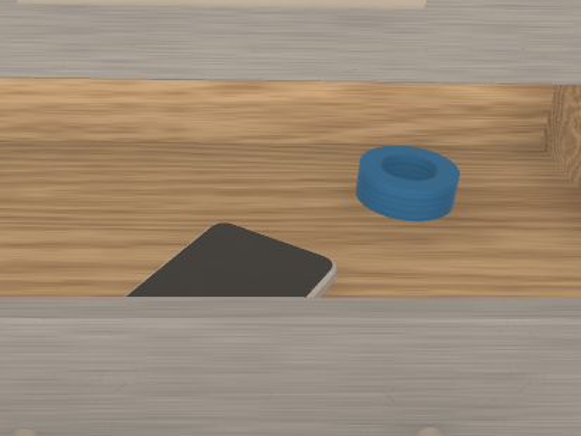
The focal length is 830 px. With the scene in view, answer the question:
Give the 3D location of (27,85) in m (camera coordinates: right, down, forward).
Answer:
(-0.161, -0.081, 0.491)

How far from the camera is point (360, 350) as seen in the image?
0.24m

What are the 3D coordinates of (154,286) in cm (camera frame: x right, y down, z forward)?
(-6.2, 3.1, 37.6)

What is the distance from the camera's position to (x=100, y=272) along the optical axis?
1.297 feet

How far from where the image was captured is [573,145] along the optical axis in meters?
0.52

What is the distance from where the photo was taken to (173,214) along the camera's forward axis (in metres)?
0.45

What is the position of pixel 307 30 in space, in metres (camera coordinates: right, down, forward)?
(0.007, -0.075, 0.333)

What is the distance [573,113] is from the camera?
519 mm

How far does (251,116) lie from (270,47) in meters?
0.19

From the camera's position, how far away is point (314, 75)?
0.34 metres

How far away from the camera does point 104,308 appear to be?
229 millimetres

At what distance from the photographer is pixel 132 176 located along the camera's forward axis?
1.576 feet

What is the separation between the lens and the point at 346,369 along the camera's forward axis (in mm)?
245
